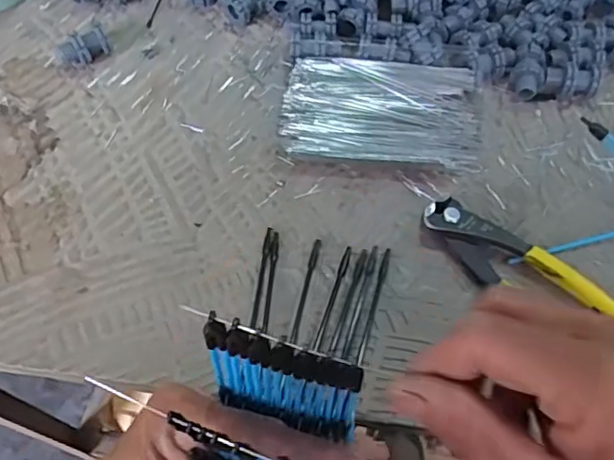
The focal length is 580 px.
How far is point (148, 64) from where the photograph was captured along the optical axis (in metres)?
0.43

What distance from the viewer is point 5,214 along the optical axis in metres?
0.37

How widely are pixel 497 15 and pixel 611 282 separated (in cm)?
21.3

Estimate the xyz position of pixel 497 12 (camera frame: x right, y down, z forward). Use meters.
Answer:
(0.142, -0.162, 0.435)

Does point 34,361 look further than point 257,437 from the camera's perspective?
Yes

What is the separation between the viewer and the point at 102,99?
0.41m

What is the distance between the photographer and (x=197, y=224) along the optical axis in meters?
0.37

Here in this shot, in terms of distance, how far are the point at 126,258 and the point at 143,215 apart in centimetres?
3.1

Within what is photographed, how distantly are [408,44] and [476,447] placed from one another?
31.2 cm

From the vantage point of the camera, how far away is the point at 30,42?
1.442 feet

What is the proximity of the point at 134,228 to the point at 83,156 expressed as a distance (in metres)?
0.07

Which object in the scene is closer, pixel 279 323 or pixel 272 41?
pixel 279 323

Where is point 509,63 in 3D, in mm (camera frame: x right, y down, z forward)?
(144, -118, 414)

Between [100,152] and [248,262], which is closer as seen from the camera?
[248,262]

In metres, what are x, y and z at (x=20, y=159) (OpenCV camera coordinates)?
(-0.190, -0.047, 0.386)

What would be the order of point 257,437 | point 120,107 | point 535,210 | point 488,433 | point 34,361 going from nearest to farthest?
point 488,433 < point 257,437 < point 34,361 < point 535,210 < point 120,107

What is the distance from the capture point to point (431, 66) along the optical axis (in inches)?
16.20

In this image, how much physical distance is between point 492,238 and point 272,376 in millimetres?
169

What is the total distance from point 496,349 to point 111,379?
234mm

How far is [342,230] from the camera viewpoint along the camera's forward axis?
364 mm

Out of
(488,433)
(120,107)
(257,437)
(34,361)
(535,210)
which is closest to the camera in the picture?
(488,433)

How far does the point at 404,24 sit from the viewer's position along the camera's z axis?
1.385 feet

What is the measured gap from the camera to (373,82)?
0.41m
